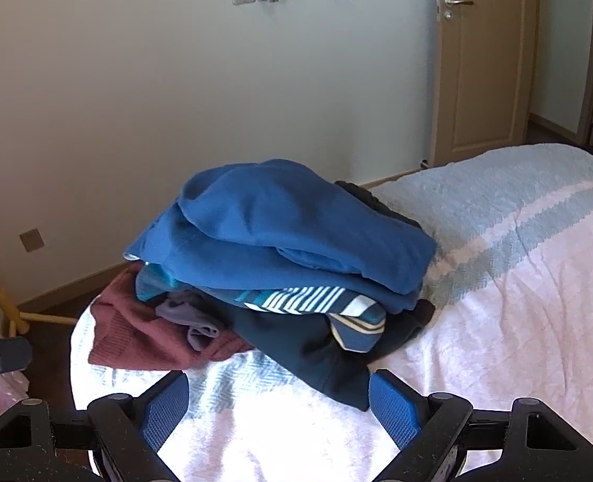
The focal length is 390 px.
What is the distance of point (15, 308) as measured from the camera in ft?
4.050

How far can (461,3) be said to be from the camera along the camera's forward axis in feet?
5.183

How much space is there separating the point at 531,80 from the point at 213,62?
197.7cm

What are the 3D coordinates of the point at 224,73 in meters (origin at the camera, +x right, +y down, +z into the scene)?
(-0.288, -0.696, 1.503)

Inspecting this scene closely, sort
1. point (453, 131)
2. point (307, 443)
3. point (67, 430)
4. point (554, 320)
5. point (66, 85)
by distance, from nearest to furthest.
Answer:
point (67, 430) < point (307, 443) < point (554, 320) < point (66, 85) < point (453, 131)

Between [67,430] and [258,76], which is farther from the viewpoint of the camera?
[258,76]

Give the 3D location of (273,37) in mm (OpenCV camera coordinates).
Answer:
(-91, -866, 1509)

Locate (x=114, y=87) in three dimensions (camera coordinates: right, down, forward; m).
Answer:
(-0.691, -0.609, 1.319)

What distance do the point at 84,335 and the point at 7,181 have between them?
1.120 metres

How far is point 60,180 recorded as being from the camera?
4.532 ft

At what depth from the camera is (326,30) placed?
158.2cm

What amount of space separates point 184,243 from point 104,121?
116.5cm

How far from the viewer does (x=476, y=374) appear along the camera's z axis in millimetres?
527

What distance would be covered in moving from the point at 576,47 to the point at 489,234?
2.920 m

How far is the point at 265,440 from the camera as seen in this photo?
0.454 m

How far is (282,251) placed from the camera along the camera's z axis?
19.39 inches

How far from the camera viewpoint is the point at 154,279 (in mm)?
548

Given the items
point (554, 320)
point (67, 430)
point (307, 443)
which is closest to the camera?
point (67, 430)

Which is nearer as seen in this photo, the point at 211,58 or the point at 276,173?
the point at 276,173

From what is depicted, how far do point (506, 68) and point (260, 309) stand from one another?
2243 mm

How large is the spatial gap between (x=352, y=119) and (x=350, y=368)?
1.606 meters

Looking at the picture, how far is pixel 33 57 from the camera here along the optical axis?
1.099 meters
